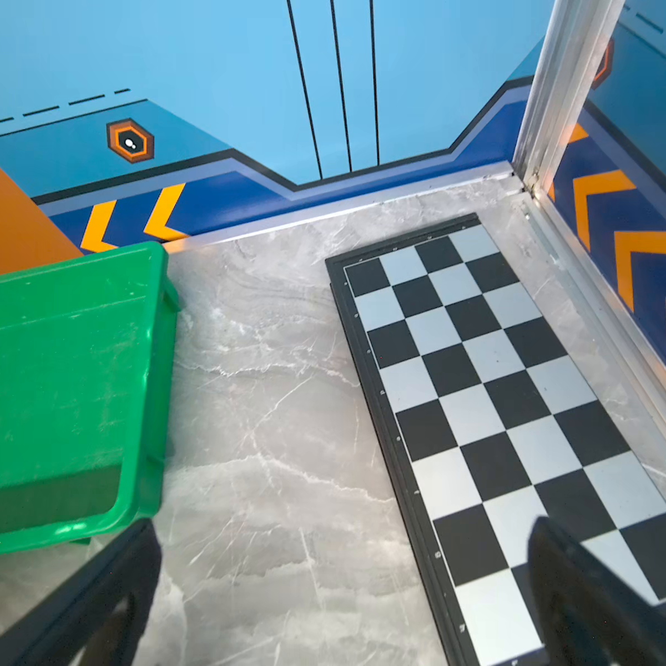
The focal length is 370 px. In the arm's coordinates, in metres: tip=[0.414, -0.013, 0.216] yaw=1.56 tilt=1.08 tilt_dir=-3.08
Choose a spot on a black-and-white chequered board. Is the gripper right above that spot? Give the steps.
Black-and-white chequered board: pixel (484, 374)
Where the gripper would land: (382, 582)
Gap right in the picture ≈ 0.088 m
Gap up in the picture ≈ 0.126 m
Picture right, in the arm's axes = (cos(yaw), sin(yaw)) = (cos(1.56), sin(1.56)) = (0.011, 1.000)
Picture up, in the arm's axes = (-sin(yaw), cos(yaw)) = (-1.000, 0.011)
Move = gap right × picture right + gap up × picture up = 0.088 × (0.011, 1.000) + 0.126 × (-1.000, 0.011) = (-0.125, 0.089) m
Target = tip + move = (0.414, -0.013) + (-0.125, 0.089) = (0.289, 0.076) m
Length of the move = √((-0.125)² + 0.089²) = 0.153 m
Lined up (within 0.02 m)? 0.153 ≥ 0.02, so no
